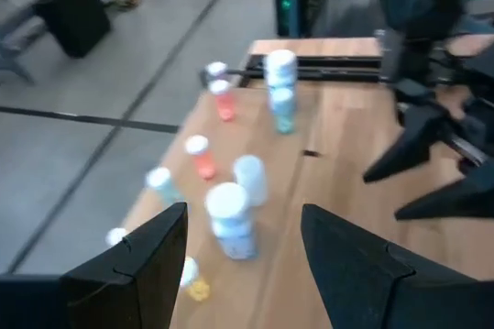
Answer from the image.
Is 40 cm more than the distance from the fingertips to the white translucent bottle at (248, 169)? Return a boolean. True
